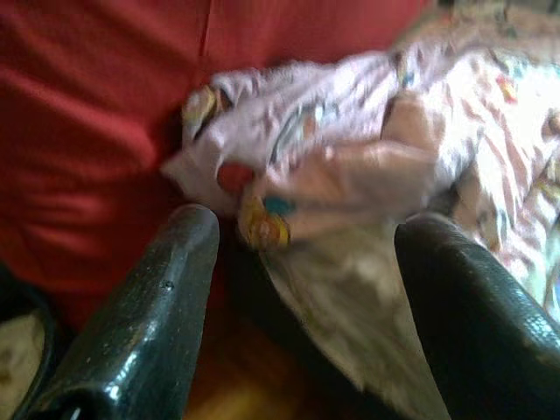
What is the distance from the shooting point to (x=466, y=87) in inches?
31.06

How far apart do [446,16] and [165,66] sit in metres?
1.095

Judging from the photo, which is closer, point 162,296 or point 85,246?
point 162,296

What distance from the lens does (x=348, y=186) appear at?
473 mm

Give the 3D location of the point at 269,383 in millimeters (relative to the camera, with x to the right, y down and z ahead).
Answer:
(-27, 389, 806)

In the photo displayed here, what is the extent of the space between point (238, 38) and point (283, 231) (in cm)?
27.3

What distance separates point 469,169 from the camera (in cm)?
49.1

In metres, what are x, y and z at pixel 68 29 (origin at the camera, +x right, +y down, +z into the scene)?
(-0.187, -0.162, 0.308)

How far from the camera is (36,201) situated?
0.434 m

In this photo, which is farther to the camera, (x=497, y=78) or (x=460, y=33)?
(x=460, y=33)

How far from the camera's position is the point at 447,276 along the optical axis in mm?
74

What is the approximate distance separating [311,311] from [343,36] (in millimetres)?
504

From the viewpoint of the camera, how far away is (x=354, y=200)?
1.588 ft

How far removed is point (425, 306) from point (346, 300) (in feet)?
1.497

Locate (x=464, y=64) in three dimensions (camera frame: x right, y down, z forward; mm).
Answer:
(445, -363, 854)

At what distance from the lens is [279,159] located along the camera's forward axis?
0.538m

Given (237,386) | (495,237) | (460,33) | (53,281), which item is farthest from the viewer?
(460,33)

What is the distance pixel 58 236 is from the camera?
0.487m

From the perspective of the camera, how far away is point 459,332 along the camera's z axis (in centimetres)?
6.9

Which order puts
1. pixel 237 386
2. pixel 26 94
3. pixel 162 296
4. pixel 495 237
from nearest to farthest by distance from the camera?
pixel 162 296, pixel 26 94, pixel 495 237, pixel 237 386

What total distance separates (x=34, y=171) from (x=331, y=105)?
43.3 centimetres

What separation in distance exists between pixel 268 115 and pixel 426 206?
274mm

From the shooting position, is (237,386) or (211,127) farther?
(237,386)
